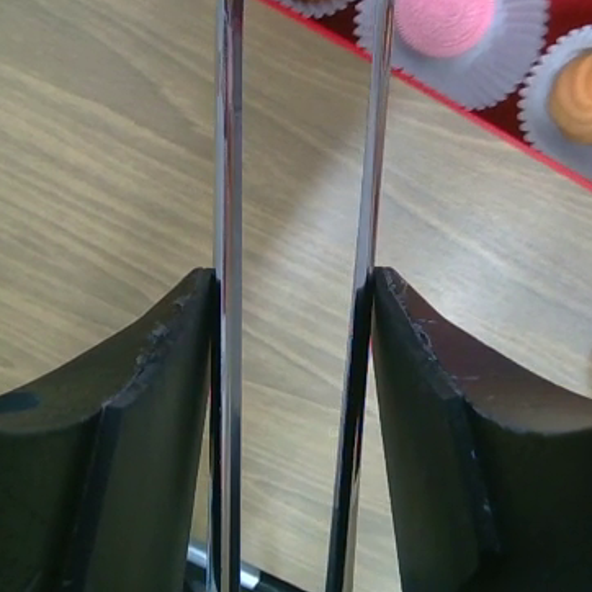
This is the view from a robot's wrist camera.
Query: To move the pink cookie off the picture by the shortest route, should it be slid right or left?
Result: right
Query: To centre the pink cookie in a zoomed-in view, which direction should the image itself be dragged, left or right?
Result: left
